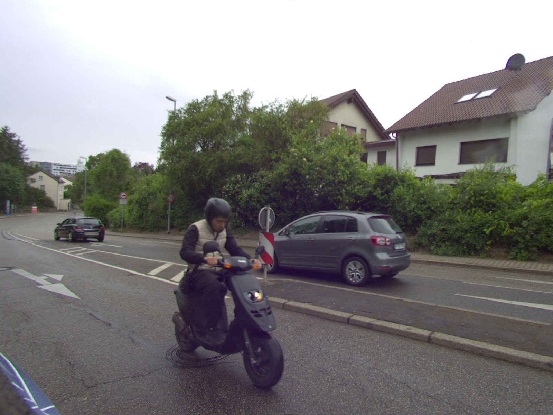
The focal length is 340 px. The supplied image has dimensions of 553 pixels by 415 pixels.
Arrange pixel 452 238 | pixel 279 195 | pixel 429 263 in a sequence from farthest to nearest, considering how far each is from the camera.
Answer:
1. pixel 279 195
2. pixel 452 238
3. pixel 429 263

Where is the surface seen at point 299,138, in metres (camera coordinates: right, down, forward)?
(1.24, -3.58, 18.47)

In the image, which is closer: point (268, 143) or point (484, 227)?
point (484, 227)

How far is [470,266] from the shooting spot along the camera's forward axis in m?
10.6

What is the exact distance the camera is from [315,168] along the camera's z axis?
55.6 feet

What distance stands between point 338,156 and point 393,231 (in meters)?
10.8

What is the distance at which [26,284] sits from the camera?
7642 millimetres

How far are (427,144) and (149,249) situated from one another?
18944 millimetres

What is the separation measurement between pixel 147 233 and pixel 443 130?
24.6 m

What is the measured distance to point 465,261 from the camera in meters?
11.1

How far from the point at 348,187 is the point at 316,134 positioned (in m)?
4.42

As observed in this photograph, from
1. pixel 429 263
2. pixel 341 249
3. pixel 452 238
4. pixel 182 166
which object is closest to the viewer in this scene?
pixel 429 263

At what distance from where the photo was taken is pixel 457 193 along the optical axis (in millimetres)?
13751

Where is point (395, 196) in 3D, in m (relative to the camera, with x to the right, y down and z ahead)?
(5.07, -0.45, 14.40)

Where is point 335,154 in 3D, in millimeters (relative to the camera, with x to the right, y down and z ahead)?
(2852, -2464, 16435)

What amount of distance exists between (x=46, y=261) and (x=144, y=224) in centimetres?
1902

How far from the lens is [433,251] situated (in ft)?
22.5

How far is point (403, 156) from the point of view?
2531 cm

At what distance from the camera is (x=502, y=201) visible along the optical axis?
12.1m

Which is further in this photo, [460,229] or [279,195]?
[279,195]

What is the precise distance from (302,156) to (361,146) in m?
3.92

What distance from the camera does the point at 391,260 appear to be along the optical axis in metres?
6.72

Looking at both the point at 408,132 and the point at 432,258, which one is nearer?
the point at 432,258
